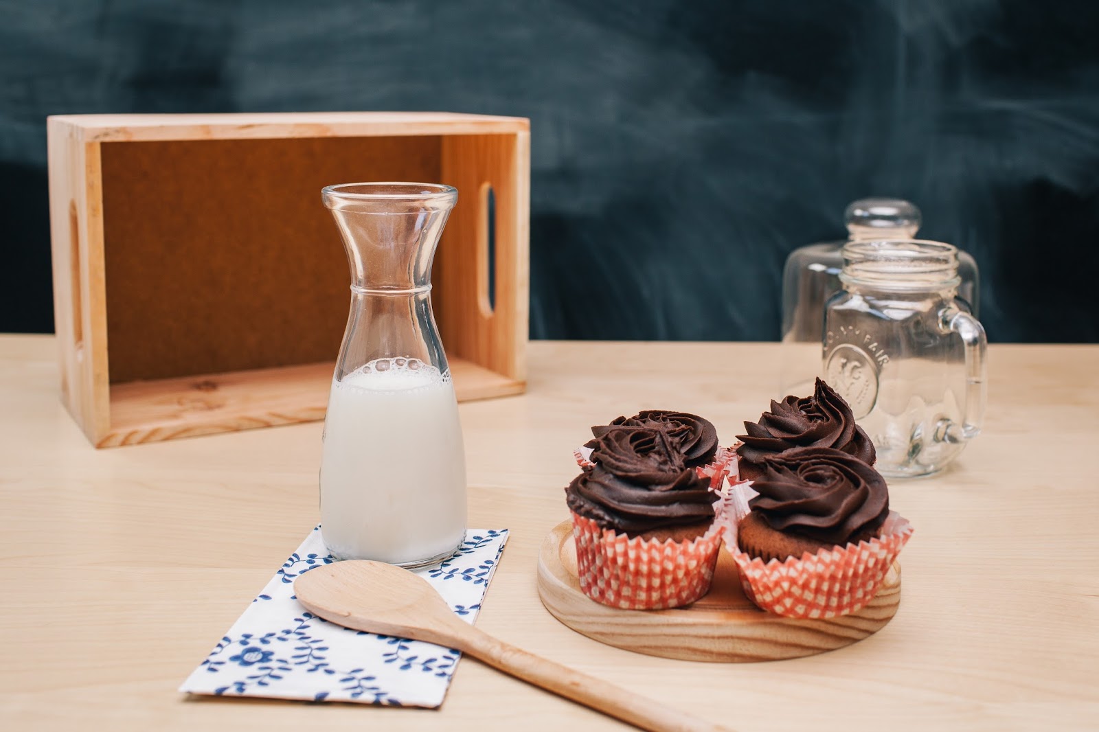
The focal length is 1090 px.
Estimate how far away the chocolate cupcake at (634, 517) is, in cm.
65.3
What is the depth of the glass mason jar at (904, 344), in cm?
99.7
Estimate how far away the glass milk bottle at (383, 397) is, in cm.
74.4
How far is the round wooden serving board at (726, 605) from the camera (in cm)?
65.0
